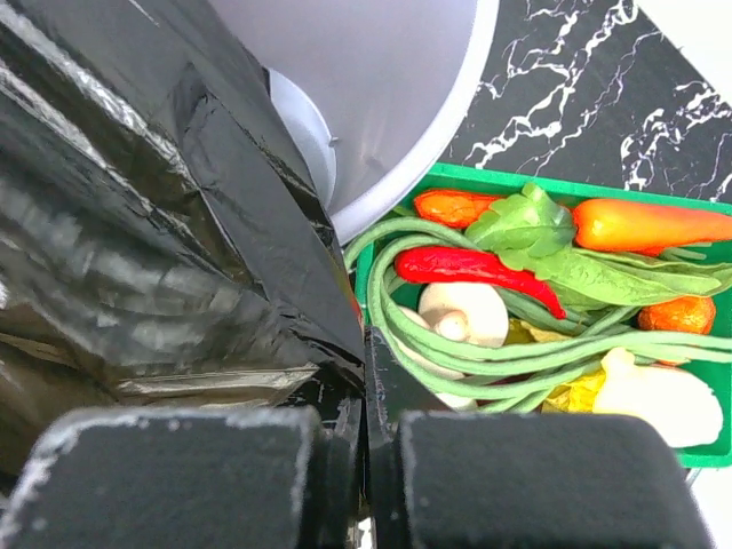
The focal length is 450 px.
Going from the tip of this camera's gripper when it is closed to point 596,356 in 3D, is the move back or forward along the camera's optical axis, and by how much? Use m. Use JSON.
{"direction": "forward", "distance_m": 0.217}

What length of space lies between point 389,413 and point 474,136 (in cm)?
41.4

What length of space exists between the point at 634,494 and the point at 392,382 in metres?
0.065

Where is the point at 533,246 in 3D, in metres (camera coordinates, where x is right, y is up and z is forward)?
(0.134, 0.027, 0.368)

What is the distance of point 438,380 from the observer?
32.9 cm

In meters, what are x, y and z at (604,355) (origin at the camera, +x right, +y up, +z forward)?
(0.192, -0.062, 0.366)

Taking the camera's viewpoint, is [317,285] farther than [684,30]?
No

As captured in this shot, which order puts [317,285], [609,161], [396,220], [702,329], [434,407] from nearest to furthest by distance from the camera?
[434,407] < [317,285] < [396,220] < [702,329] < [609,161]

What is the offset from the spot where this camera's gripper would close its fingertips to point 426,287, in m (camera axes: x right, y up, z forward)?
(0.051, 0.012, 0.251)

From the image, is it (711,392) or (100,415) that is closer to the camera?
(100,415)

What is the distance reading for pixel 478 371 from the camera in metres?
0.335

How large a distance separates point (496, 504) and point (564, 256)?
37.4 centimetres

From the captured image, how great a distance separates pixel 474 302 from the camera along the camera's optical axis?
0.376 metres

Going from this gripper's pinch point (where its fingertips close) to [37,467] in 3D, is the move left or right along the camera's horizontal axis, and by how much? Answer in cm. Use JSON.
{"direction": "left", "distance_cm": 2.3}

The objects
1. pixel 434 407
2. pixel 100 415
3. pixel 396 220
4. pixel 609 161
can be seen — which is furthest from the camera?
pixel 609 161

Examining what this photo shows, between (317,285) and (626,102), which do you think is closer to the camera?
(317,285)

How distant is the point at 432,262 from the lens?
0.368m

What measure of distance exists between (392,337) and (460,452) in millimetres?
309

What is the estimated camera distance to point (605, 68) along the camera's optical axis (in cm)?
47.8

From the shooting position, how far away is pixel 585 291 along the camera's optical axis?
1.269 feet

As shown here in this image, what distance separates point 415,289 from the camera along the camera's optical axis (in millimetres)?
408

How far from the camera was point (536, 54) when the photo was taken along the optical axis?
46.3 cm

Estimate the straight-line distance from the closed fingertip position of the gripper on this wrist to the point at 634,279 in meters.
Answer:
0.316

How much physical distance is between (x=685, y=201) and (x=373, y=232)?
11.87 inches

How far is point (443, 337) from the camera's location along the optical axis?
0.334 m

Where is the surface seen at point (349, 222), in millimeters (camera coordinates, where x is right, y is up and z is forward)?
(-5, 14, 110)

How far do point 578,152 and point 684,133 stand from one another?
139 millimetres
